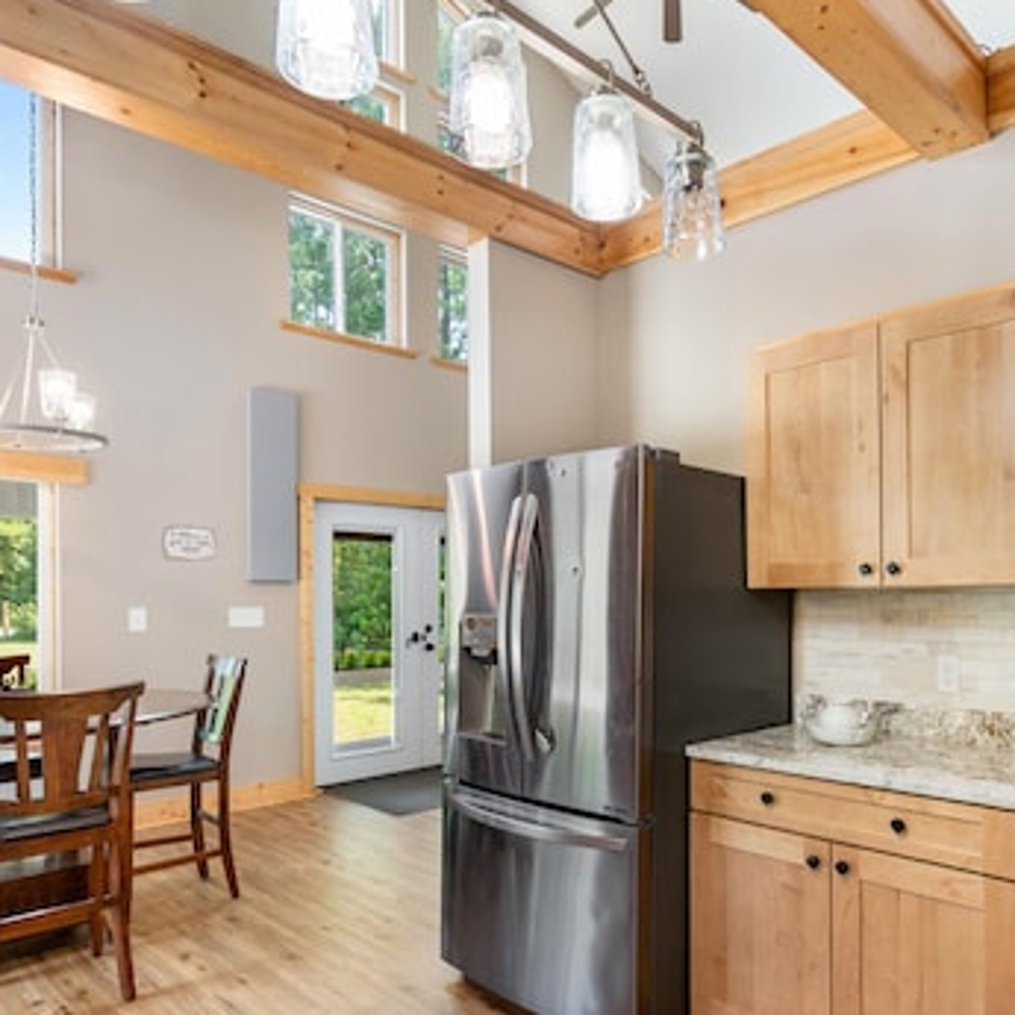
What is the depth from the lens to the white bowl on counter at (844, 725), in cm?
243.4
